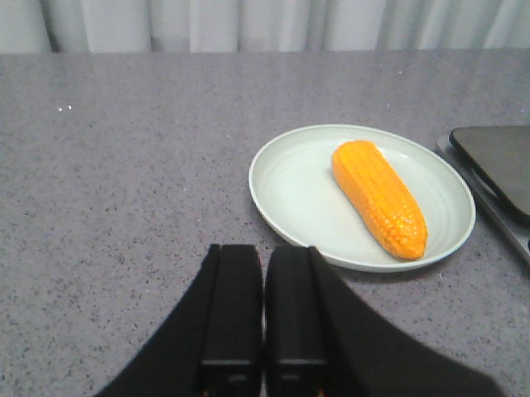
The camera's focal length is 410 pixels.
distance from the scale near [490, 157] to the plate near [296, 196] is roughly 19.7 centimetres
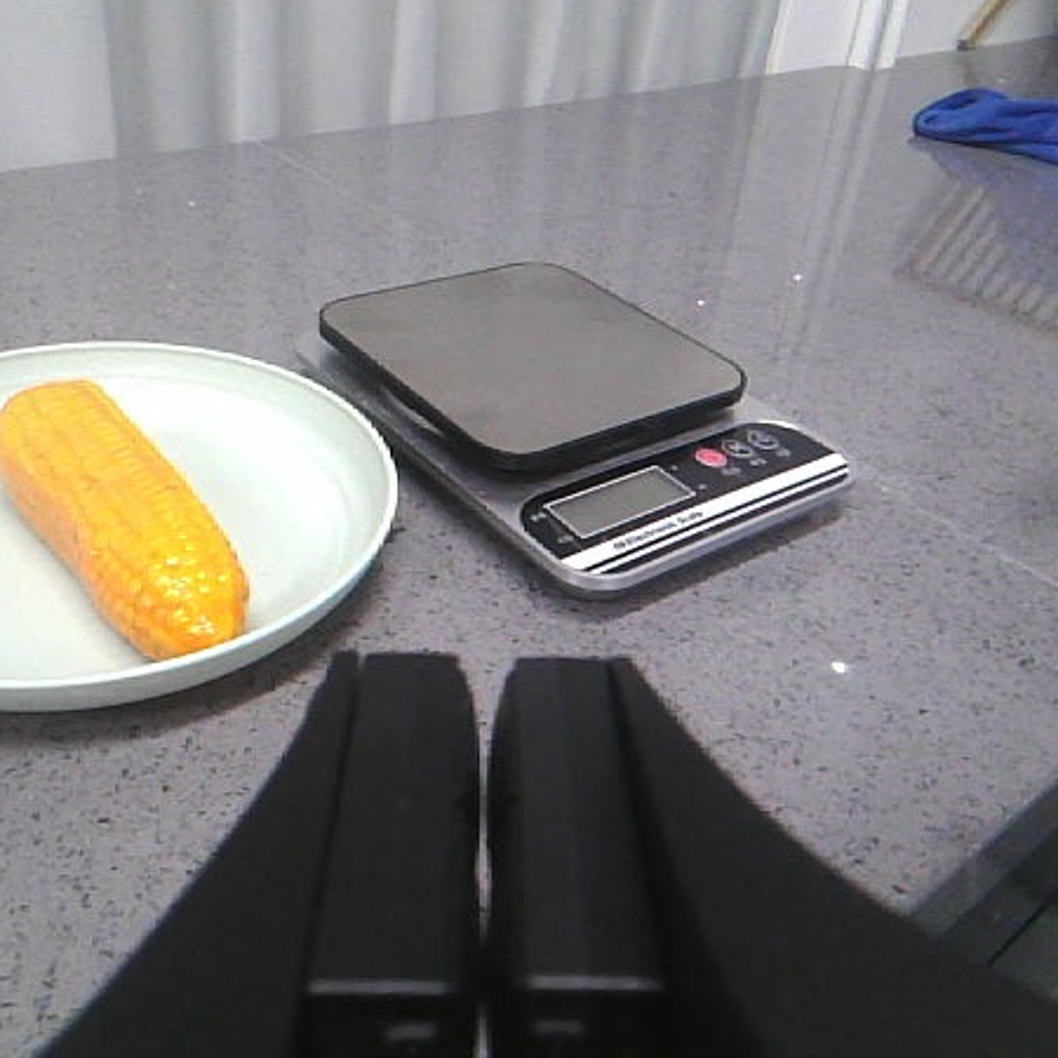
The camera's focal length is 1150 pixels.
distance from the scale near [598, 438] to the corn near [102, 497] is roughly 17.4 centimetres
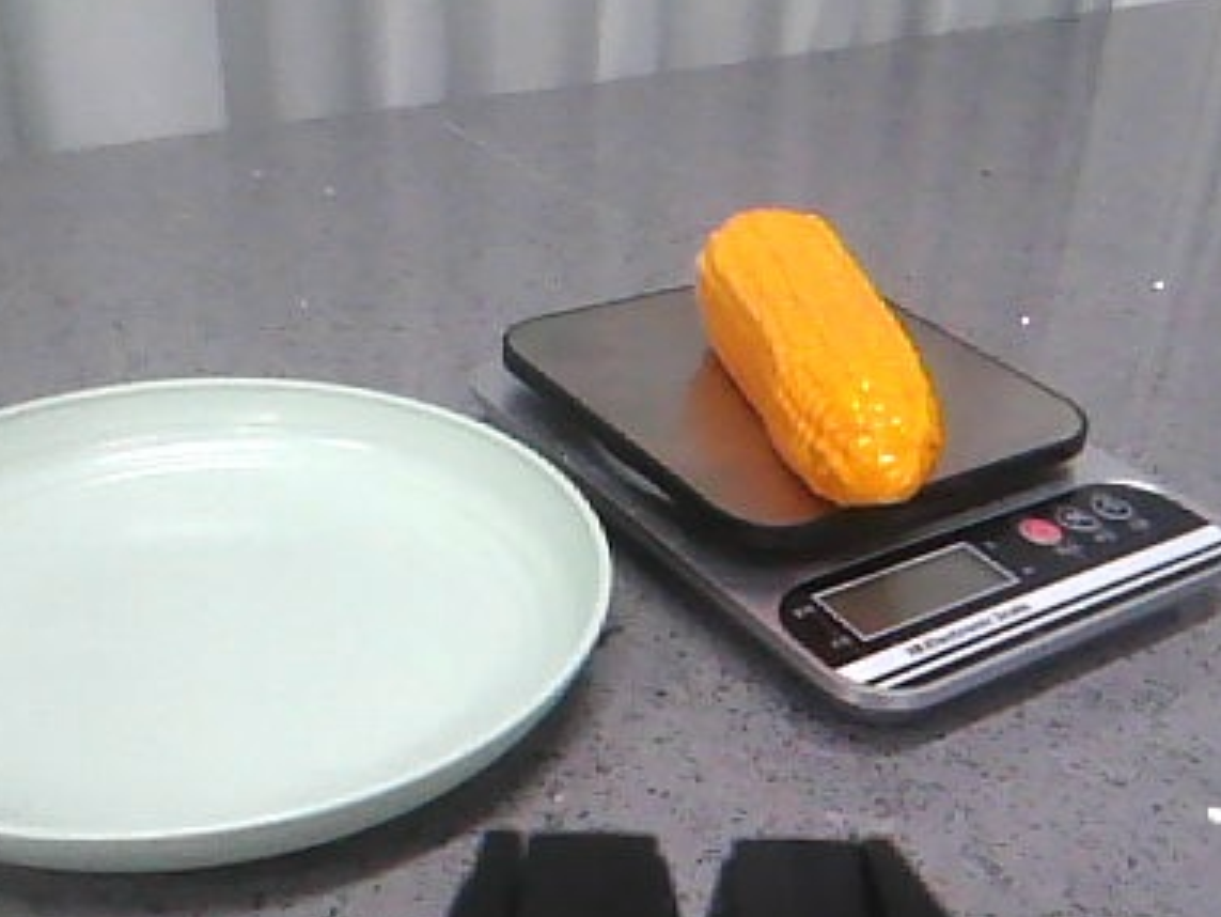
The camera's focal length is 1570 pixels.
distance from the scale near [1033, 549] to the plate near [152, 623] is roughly 23.2 centimetres
